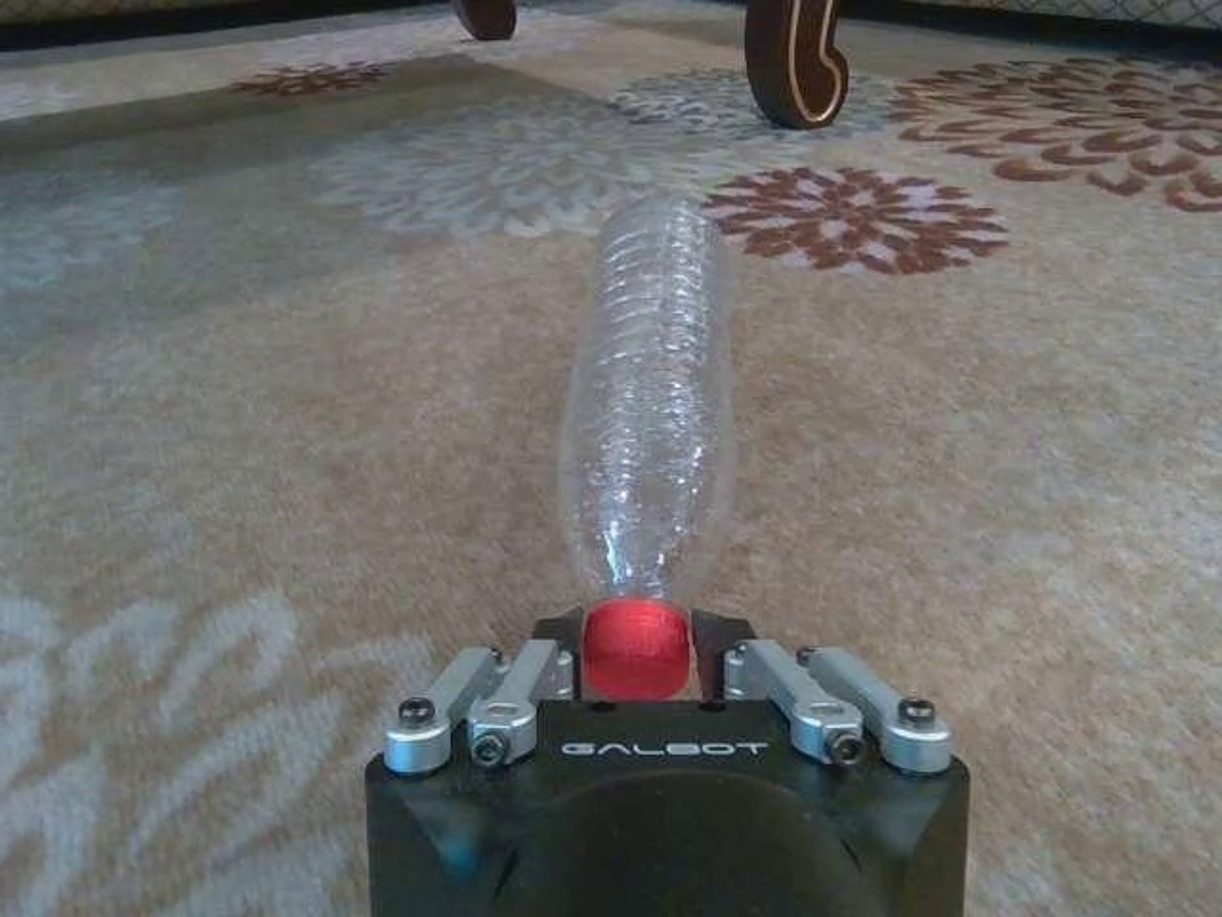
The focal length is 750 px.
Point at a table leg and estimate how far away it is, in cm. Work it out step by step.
Pixel: (797, 58)
Edges: (745, 64), (846, 64)
Size in the image = 846 − 745 = 101 px
Physical size ≈ 10.0 cm
Depth = focal length × physical size ÷ size in the image = 750 × 10.0 ÷ 101 = 74.3 cm
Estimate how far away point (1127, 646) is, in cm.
23.9
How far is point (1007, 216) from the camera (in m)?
0.529
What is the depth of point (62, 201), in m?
0.631
